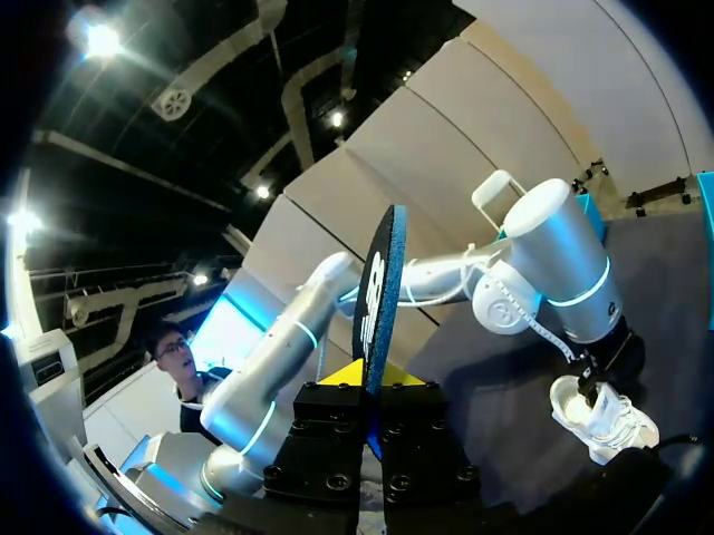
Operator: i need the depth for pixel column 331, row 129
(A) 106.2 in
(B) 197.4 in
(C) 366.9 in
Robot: B
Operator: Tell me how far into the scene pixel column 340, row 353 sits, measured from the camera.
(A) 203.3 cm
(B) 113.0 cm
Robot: A
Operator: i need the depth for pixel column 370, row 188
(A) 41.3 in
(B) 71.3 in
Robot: B
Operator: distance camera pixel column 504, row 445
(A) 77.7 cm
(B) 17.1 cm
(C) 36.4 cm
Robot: C
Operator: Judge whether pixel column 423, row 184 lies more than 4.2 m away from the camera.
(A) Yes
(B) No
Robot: B
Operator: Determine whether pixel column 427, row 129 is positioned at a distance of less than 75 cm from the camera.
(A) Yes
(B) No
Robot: B
